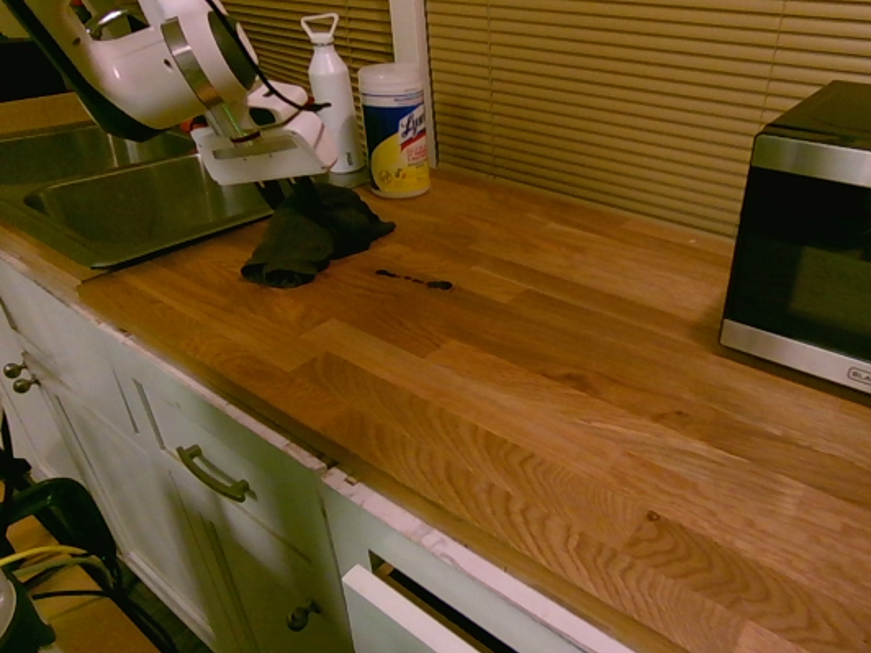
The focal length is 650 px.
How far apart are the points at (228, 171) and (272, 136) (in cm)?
11.7
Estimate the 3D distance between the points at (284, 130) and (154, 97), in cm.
15.2
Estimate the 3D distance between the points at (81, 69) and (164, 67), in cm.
7.4
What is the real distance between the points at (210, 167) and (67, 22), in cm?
32.6
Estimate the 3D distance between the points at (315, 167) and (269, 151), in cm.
6.7
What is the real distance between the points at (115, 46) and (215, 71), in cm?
9.8
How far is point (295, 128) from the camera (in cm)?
79.1
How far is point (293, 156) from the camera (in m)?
0.827
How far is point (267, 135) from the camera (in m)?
0.802
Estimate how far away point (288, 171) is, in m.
0.846
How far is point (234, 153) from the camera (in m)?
0.857
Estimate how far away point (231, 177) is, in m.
0.886
